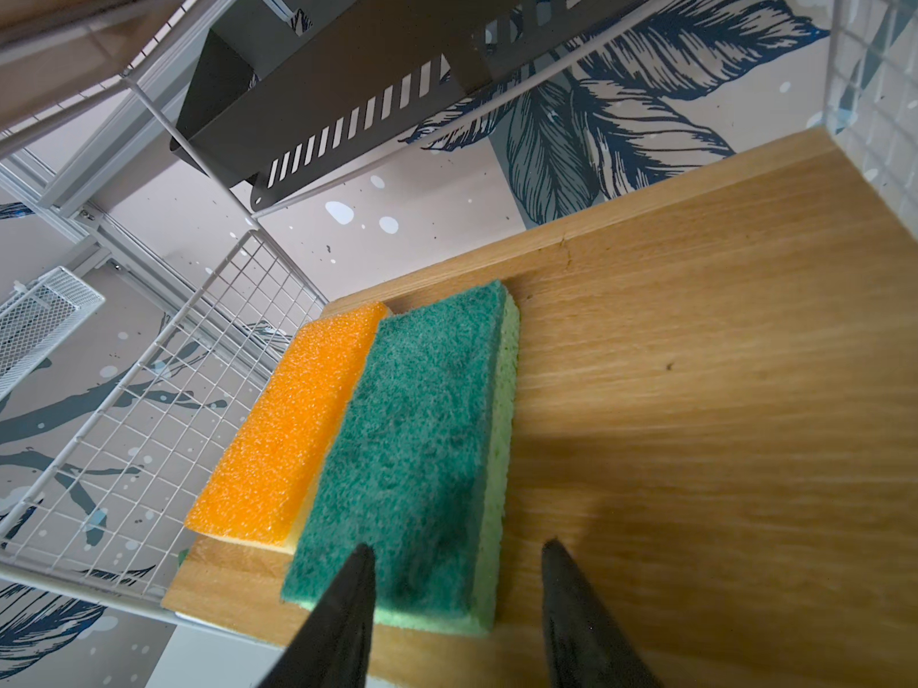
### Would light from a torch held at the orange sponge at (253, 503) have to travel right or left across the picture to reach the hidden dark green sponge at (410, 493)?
right

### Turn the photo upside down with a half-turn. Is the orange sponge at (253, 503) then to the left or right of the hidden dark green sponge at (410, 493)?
right

